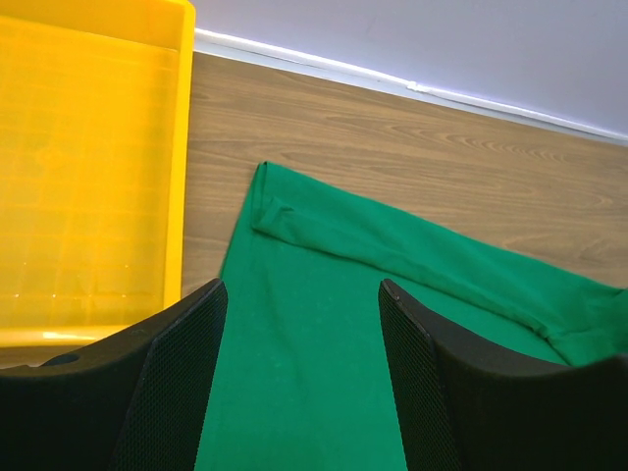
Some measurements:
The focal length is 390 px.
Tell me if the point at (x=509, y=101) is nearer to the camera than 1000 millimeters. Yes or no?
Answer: yes
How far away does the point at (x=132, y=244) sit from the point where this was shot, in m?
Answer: roughly 0.351 meters
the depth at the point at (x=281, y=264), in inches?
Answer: roughly 15.4 inches
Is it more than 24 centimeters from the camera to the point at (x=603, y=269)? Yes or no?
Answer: yes
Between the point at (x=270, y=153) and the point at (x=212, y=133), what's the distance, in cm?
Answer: roughly 6.8 centimeters
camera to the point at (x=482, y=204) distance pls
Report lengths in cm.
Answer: roughly 53.3 centimeters
